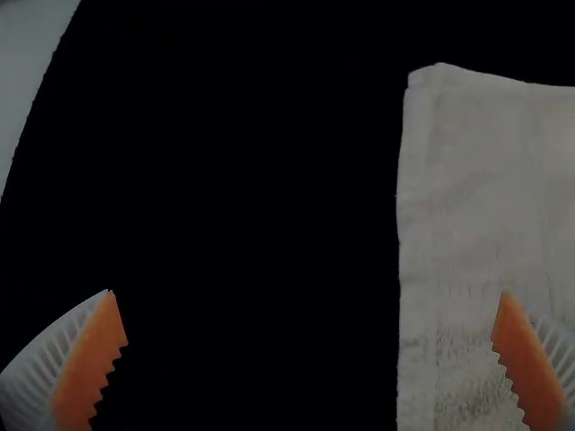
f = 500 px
distance the black mat near x=252, y=198 to the point at x=471, y=133 - 5.4 in
closest to lens, the point at x=490, y=349 or the pale tabletop near x=29, y=67 - The point at x=490, y=349
the point at x=430, y=374 or the point at x=433, y=196 nearer camera - The point at x=430, y=374
extra depth of the point at x=471, y=133 over the point at x=541, y=276 - 1.8 in
depth reading for the black mat near x=252, y=198 - 11.0 in
